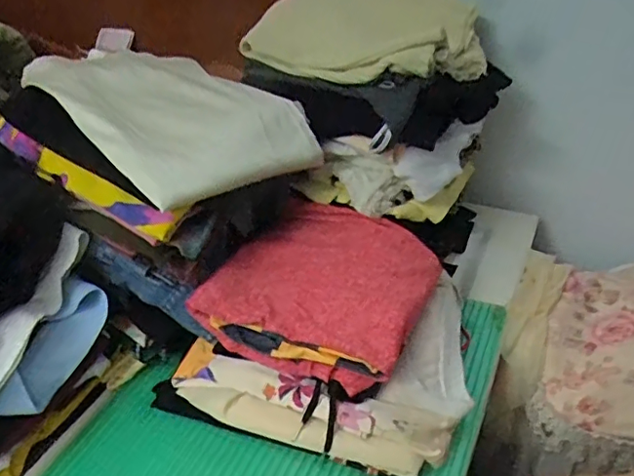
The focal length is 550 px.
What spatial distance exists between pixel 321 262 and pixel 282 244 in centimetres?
5.7

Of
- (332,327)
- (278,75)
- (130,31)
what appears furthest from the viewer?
(130,31)

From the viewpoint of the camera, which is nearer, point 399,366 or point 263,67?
point 399,366

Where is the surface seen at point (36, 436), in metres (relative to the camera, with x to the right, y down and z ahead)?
(-0.309, 0.219, 0.607)

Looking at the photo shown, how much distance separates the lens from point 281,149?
0.643m

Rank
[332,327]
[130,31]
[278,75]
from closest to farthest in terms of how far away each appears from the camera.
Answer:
[332,327] < [278,75] < [130,31]

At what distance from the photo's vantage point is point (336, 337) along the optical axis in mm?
570

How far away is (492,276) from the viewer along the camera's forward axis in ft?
2.812

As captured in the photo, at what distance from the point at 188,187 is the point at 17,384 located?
0.259m

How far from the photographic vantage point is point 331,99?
0.690m

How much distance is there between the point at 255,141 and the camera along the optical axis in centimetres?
62.2

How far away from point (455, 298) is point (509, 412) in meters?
0.161

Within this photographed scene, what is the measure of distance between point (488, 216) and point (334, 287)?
429 mm

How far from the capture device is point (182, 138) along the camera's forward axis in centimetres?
57.6

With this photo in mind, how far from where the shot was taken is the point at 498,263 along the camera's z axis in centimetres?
84.6

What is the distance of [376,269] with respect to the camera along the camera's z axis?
2.085 ft

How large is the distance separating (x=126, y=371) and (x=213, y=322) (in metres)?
0.149

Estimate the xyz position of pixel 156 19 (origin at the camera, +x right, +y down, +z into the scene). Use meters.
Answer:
(-0.288, -0.394, 0.991)

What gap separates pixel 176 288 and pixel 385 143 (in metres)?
0.289

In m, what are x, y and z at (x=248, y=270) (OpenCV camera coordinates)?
(-0.081, 0.038, 0.648)

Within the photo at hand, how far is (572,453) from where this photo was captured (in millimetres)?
651

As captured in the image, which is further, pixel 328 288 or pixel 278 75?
pixel 278 75
